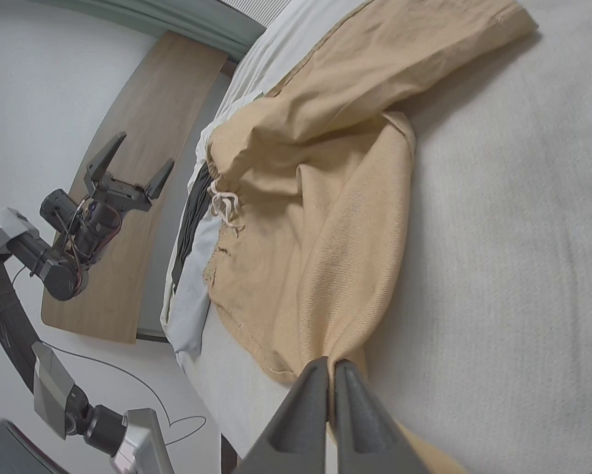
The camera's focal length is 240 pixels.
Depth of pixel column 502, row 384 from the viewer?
About 0.067 metres.

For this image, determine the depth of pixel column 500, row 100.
About 0.090 metres.

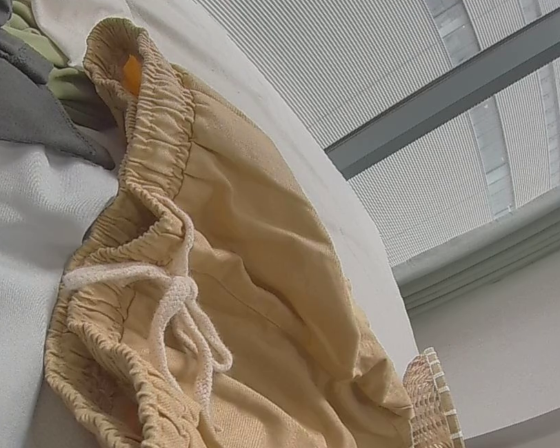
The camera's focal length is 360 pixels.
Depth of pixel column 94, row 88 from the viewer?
About 0.214 metres.

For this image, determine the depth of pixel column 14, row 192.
About 0.104 metres.

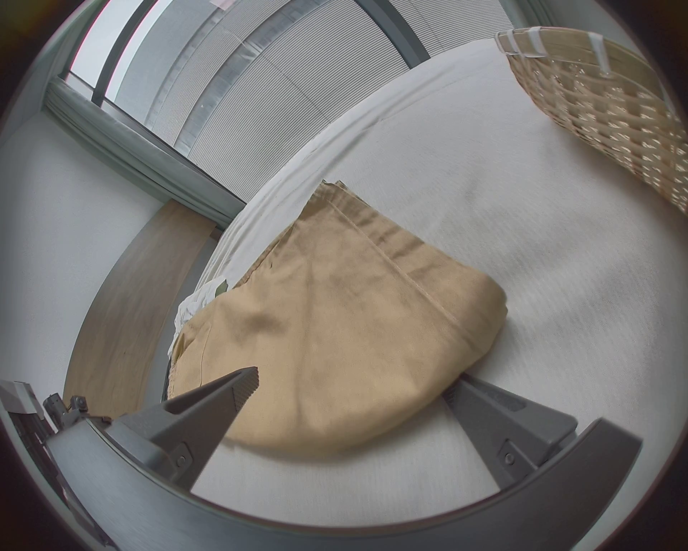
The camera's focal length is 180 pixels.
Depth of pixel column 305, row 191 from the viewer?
About 0.328 metres.

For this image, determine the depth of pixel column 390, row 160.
About 0.188 metres.

